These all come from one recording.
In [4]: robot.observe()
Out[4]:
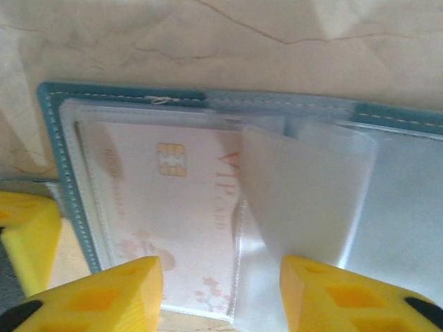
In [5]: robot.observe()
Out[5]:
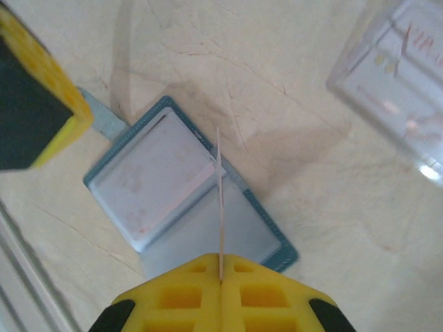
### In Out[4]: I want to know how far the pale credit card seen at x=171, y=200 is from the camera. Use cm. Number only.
9.7

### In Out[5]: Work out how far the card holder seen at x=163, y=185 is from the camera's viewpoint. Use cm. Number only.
20.9

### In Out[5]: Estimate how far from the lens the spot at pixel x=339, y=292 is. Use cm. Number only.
19.1

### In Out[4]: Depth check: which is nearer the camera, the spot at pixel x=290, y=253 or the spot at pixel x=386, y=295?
spot at pixel x=386, y=295

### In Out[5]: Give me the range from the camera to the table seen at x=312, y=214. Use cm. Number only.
19.6

